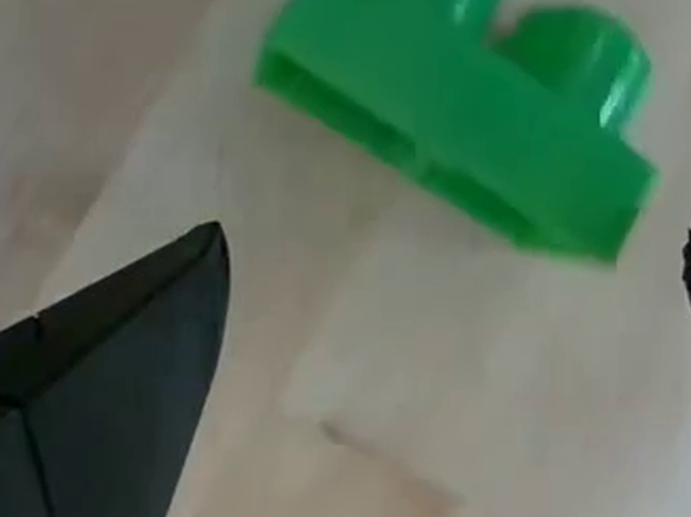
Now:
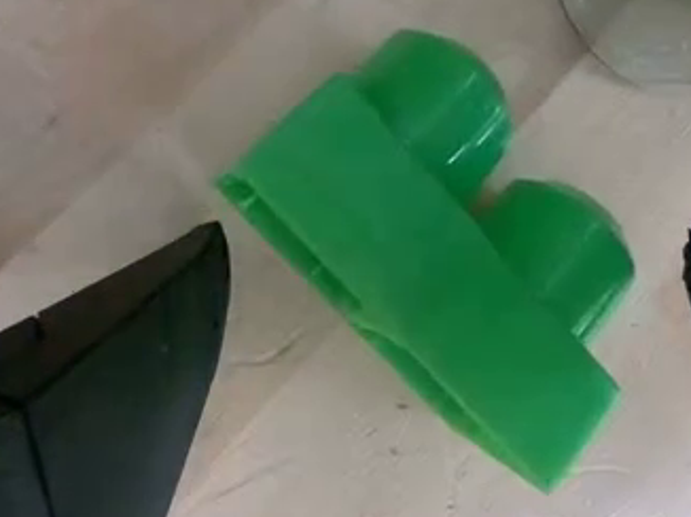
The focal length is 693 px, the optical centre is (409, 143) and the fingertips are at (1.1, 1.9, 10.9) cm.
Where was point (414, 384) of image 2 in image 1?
[478, 216]
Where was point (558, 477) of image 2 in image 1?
[620, 247]
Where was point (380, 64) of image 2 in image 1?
out of view
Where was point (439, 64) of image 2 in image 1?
out of view
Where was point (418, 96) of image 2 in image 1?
out of view
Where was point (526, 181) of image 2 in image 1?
[536, 6]
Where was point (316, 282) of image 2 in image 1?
[369, 143]
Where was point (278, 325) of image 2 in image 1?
[346, 193]
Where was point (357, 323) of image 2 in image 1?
[414, 167]
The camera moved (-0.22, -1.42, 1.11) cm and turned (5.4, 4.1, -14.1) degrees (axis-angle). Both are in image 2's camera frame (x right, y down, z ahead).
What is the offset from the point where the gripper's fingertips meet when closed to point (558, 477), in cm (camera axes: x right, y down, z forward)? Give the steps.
In image 1: (620, 247)
Lens distortion: small
With the camera's turn undone = (620, 247) rotated by (-5.4, -4.1, 14.1) degrees = (532, 355)
Shift in y = 355 − 477 = -122 px
Pixels from centre = 355 − 143 = 212 px
Depth = (focal length × move down − pixels from centre × move ahead) / shift = (693 × (-1.42) − 212 × 1.11) / (-122) = (-984.06 − 235.32) / (-122) = -1219.38 / (-122) = 10.0 cm
Right of the camera = (x − centre x) × depth / focal length = (558 − 409) × 10.0 / 693 = 2.2 cm
Down from the camera = (y − centre y) × depth / focal length = (477 − 143) × 10.0 / 693 = 4.8 cm
From the fingertips = (right, down, depth) − fingertips = (2.2, 4.8, 10.0) − (1.1, 1.9, 10.9) = (1.1, 2.9, -0.9) cm
Between the fingers? no
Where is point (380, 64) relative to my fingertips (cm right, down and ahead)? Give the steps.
In image 1: out of view, so can't triangulate
Depth ≈ 10.8 cm
Right of the camera = (x − centre x) × depth / focal length = (380 − 409) × 10.8 / 693 = -0.5 cm
Down from the camera = (y − centre y) × depth / focal length = (64 − 143) × 10.8 / 693 = -1.2 cm
From the fingertips = (right, down, depth) − fingertips = (-0.5, -1.2, 10.8) − (1.1, 1.9, 10.9) = (-1.6, -3.1, -0.1) cm
Between the fingers? no
